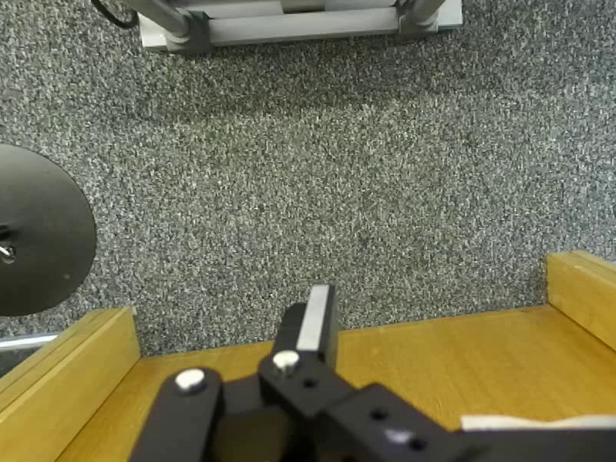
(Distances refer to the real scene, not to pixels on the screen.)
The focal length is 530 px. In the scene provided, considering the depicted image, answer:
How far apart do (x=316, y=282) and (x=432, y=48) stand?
1.806 ft

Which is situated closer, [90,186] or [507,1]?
[507,1]

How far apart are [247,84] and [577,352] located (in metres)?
0.817

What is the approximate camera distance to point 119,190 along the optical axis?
113.6 cm

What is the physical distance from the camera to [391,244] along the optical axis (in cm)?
114.1

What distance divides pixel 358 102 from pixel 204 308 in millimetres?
548

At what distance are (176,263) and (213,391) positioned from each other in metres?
1.082

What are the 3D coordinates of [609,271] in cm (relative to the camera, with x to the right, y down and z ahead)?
(58.1, 7.9, 95.5)

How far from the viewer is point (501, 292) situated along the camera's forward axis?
3.787 feet

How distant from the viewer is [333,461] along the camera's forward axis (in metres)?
0.094

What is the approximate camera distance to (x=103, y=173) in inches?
44.51

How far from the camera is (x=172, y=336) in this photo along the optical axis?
1.187m

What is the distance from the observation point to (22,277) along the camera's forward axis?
116.1 centimetres

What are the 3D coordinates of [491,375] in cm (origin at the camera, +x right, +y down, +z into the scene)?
(31.3, 24.6, 86.5)

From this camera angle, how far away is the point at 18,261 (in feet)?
3.791

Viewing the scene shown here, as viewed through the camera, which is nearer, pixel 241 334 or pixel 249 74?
pixel 249 74

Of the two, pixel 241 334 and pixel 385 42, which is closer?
pixel 385 42
